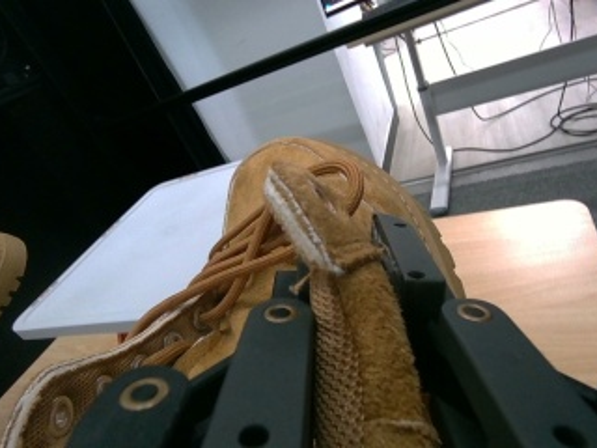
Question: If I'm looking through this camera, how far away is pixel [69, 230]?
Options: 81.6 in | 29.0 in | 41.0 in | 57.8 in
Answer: 57.8 in

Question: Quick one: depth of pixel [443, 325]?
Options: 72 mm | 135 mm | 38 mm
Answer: 72 mm

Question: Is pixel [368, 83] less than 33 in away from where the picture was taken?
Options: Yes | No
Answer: No

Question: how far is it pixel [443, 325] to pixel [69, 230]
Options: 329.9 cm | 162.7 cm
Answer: 162.7 cm

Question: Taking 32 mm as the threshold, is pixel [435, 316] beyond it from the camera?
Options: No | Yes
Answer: Yes

